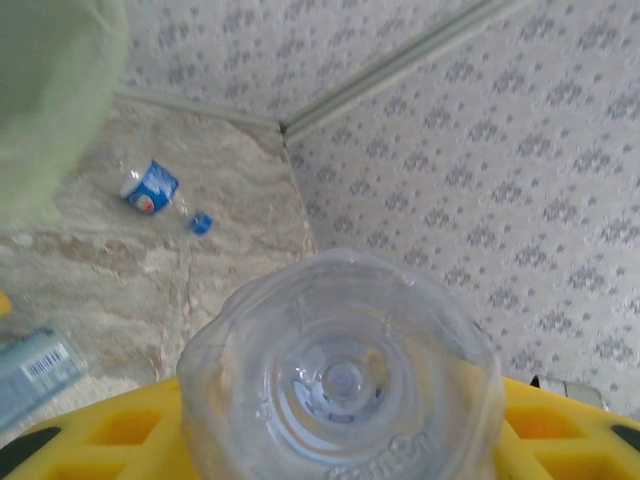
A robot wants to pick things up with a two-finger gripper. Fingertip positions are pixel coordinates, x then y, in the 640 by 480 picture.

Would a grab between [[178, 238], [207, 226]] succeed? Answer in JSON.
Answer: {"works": true}

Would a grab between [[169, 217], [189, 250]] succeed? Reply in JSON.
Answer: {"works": false, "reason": "slips"}

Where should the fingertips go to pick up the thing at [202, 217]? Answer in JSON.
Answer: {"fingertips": [[181, 211], [201, 243]]}

